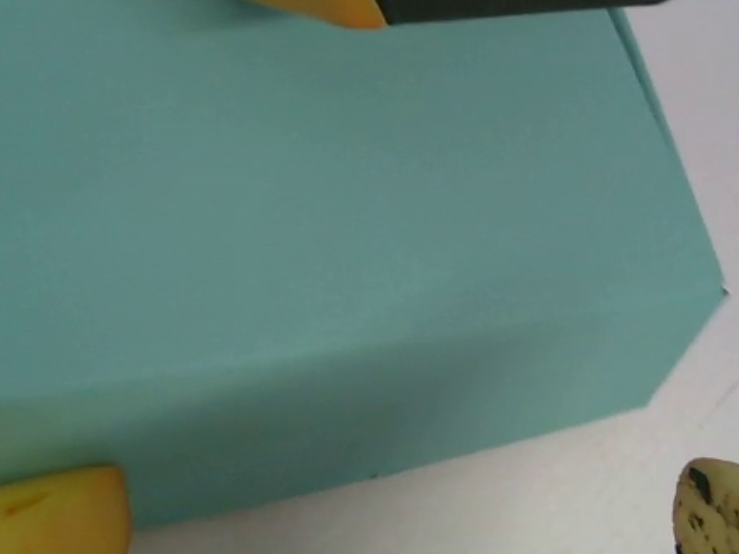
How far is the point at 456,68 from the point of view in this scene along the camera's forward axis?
0.373 feet

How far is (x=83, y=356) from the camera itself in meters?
0.08

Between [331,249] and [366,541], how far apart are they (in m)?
0.07

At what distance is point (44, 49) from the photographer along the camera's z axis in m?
0.09

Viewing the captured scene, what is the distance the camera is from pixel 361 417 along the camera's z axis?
0.360 ft

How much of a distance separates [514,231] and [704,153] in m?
0.17

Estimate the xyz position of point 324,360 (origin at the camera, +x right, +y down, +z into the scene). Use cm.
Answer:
(-0.6, 1.1, 9.1)

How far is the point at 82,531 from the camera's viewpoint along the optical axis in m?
0.09

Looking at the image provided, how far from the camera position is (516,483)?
151 millimetres

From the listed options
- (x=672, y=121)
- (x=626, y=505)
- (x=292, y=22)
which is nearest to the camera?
(x=292, y=22)

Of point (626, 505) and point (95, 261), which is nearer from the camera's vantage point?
point (95, 261)

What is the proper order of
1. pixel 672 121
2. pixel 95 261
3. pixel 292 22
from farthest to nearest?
pixel 672 121, pixel 292 22, pixel 95 261

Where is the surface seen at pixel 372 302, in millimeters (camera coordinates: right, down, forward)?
(0, 4, 95)

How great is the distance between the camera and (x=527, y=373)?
119 mm

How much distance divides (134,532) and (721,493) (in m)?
0.09

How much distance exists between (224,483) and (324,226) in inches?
1.86

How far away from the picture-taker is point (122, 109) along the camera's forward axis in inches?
3.70

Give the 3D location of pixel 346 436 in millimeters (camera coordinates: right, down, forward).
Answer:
(-4, 27, 113)

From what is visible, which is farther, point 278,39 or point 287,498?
point 287,498

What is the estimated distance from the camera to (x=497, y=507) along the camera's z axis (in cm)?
14.7

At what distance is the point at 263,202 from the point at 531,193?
44mm

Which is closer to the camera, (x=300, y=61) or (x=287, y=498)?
(x=300, y=61)

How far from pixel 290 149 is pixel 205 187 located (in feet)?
0.05
